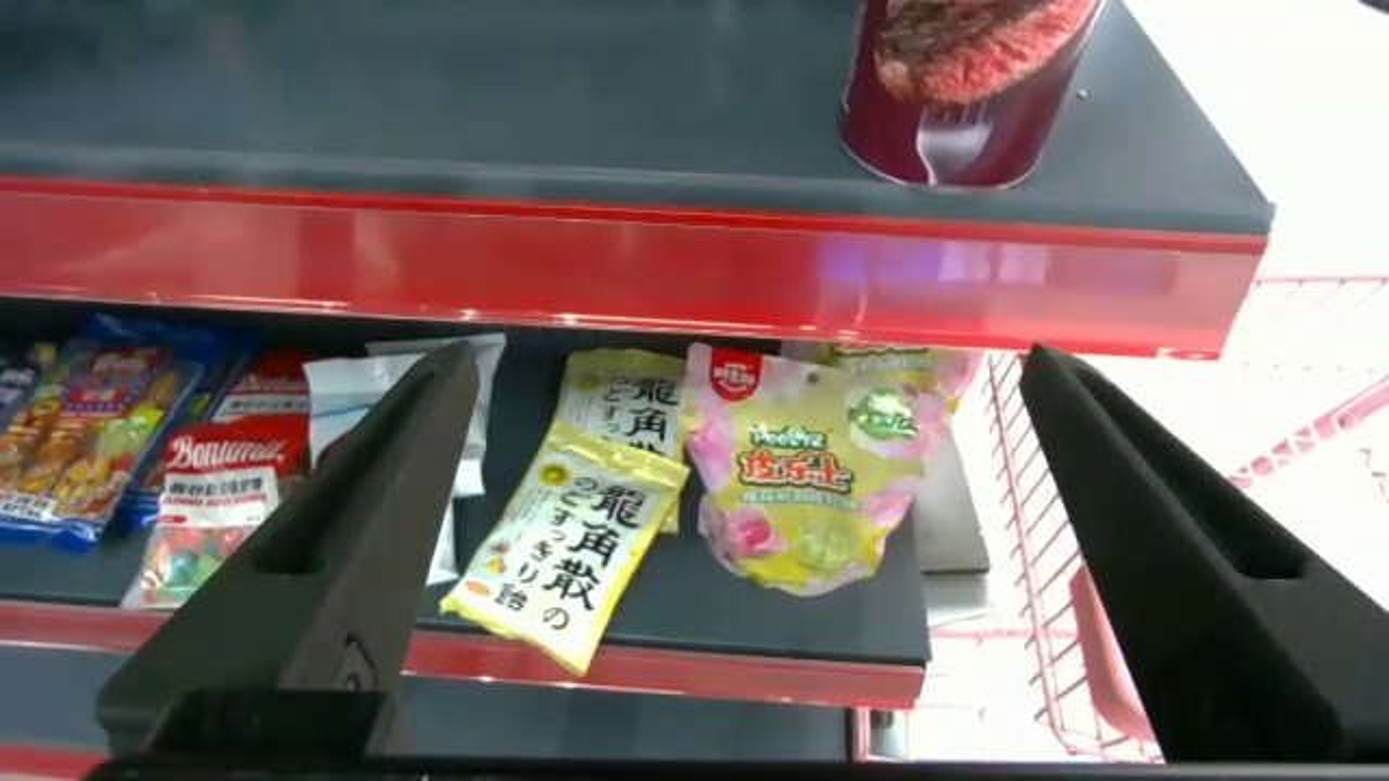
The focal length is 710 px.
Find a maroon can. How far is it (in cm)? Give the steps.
Location: (962, 72)
Edge pixels: (845, 93), (1066, 93)
Size in pixels = 1066 − 845 = 221 px
True size ≈ 6.3 cm
Depth = focal length × true size ÷ size in pixels = 710 × 6.3 ÷ 221 = 20.2 cm
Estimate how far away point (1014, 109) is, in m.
0.200
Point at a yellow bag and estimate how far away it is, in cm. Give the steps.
Location: (561, 552)
Edge pixels: (513, 637), (615, 443)
Size in pixels = √((615 − 513)² + (637 − 443)²) = 219 px
True size ≈ 18.4 cm
Depth = focal length × true size ÷ size in pixels = 710 × 18.4 ÷ 219 = 59.7 cm
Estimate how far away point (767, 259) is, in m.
0.229
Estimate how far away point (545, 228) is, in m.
0.230
